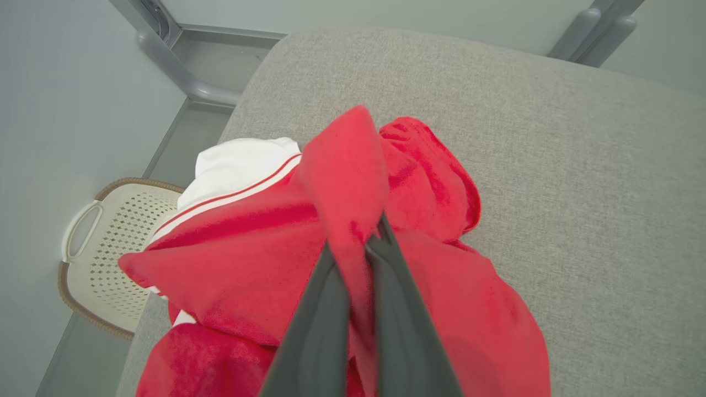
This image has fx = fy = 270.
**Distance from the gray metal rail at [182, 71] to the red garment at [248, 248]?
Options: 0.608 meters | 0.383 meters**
0.608 meters

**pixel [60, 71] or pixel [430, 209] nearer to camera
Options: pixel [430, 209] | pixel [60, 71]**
pixel [430, 209]

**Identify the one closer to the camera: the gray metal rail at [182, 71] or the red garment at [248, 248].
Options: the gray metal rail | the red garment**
the red garment

